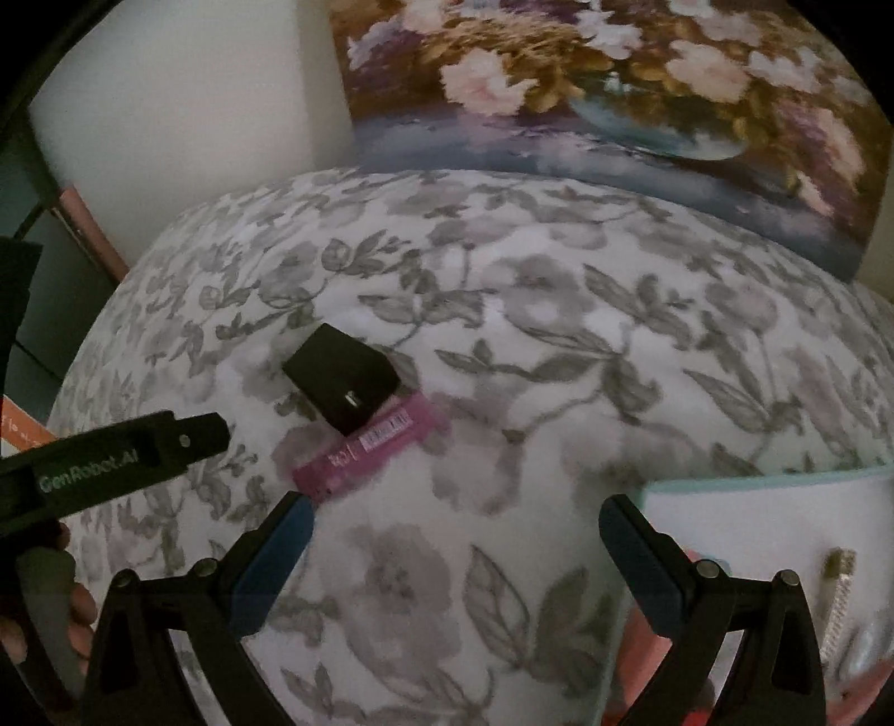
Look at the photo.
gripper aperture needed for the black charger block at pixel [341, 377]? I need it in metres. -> 0.040 metres
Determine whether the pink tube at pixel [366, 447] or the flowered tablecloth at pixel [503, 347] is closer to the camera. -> the pink tube
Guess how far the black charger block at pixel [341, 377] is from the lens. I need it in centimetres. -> 15.8 centimetres
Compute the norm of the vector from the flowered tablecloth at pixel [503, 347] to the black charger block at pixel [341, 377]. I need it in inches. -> 3.4 inches
